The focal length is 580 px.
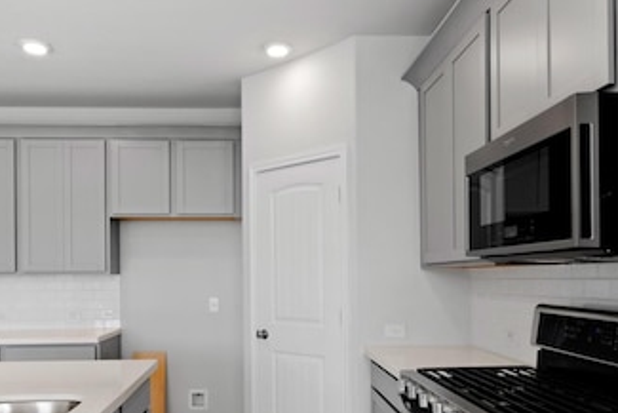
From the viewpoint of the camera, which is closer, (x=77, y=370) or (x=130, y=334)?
(x=77, y=370)

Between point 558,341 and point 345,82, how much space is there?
1902 mm

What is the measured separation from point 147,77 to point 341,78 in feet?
4.58

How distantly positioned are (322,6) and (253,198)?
4.15 ft

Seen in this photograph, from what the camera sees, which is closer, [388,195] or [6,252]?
[388,195]

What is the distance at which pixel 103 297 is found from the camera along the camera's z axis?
4.51 metres

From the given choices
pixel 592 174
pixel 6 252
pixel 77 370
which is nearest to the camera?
pixel 592 174

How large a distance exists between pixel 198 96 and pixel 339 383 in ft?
7.80

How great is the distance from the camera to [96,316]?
4.48 metres

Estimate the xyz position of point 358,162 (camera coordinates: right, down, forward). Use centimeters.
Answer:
(27, -23, 328)

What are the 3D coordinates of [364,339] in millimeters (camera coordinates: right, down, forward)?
(304, 747, 3178)

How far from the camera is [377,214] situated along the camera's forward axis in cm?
326

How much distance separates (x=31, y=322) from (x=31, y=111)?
167cm

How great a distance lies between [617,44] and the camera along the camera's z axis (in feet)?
4.95

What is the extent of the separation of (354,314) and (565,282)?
120cm

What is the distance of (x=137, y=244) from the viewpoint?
4.58 m

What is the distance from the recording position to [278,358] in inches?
141

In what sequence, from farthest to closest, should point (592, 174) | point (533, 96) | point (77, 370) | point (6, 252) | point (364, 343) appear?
point (6, 252) → point (364, 343) → point (77, 370) → point (533, 96) → point (592, 174)

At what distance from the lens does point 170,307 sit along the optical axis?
4.55m

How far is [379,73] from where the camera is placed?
3374 mm

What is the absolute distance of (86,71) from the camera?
3.88m

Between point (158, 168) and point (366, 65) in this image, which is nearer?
point (366, 65)

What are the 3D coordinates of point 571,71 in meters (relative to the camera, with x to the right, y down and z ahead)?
(0.73, -0.37, 1.68)
